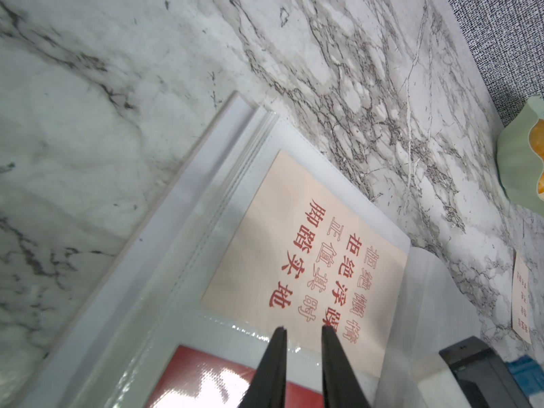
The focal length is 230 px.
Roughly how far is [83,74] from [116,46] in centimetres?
2.1

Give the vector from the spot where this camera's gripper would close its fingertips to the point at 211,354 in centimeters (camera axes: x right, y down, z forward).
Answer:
(-4.2, 1.8, 2.4)

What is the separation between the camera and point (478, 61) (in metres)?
0.409

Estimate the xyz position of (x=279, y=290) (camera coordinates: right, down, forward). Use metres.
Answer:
(0.006, 0.050, 0.140)

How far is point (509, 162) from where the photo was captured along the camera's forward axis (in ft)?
1.143

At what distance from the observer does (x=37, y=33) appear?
111 millimetres

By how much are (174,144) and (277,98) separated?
7.9 cm

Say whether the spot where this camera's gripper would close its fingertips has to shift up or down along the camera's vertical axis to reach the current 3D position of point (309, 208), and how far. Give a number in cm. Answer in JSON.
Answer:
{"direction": "up", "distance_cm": 4.9}

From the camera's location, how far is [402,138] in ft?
0.779

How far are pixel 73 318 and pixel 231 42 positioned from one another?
0.529 feet

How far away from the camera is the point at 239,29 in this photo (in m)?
0.158

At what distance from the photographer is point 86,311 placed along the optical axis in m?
0.107

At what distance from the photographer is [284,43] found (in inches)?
6.91

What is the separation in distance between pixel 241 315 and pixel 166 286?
0.041 m

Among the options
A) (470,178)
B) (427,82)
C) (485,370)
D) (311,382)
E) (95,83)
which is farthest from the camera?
(470,178)

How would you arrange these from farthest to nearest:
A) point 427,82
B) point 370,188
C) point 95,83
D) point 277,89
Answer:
point 427,82, point 370,188, point 277,89, point 95,83

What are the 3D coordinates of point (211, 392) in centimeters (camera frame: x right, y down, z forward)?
(-2.9, 8.6, 11.5)

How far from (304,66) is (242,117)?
7.5cm

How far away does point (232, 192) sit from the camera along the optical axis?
0.138m

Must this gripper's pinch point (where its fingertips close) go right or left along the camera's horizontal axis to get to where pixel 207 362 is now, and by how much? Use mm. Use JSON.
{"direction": "left", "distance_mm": 43}

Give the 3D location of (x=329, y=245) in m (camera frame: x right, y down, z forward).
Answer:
(0.043, 0.029, 0.163)

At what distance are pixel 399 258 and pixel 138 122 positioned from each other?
0.704 feet

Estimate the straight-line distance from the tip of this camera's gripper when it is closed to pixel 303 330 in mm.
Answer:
56

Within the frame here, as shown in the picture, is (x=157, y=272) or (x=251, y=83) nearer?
(x=157, y=272)

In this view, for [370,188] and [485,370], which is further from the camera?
[370,188]

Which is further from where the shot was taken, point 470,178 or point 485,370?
point 470,178

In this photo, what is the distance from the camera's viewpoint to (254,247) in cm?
13.7
